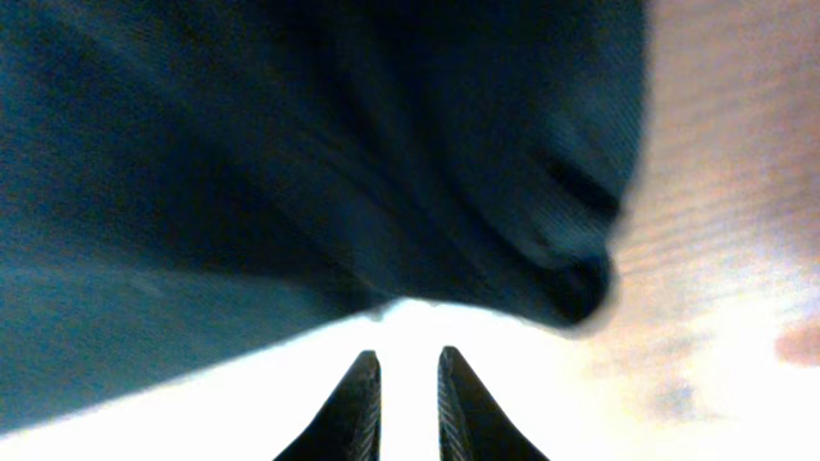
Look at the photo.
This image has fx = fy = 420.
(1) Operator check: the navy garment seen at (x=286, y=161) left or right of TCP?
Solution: Left.
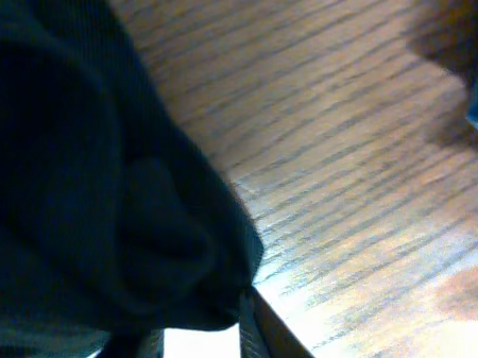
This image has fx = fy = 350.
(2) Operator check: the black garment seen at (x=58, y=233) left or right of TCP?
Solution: Left.
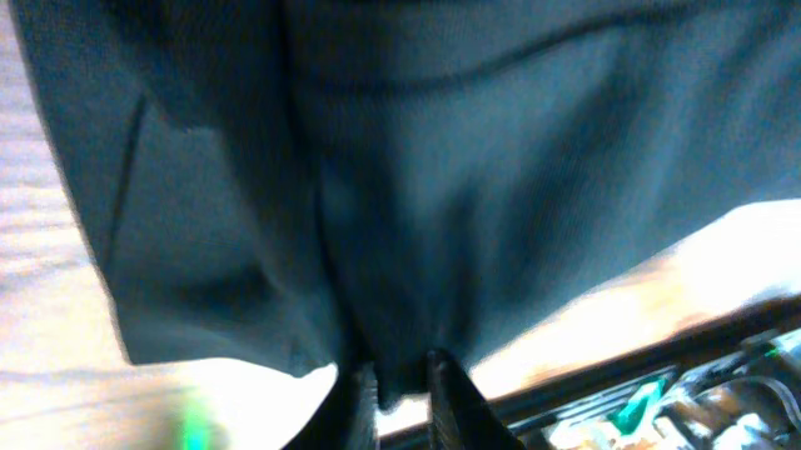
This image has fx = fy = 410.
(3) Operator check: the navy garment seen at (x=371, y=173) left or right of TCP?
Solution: Left.
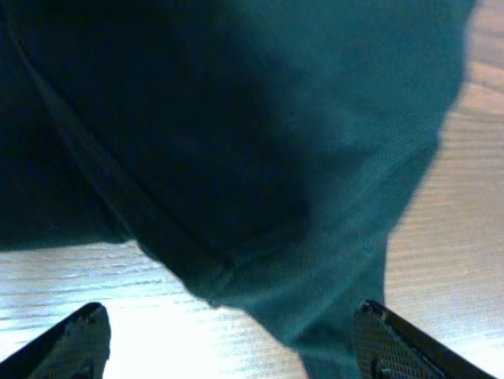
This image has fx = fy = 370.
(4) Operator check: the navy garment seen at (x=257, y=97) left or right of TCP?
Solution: Right.
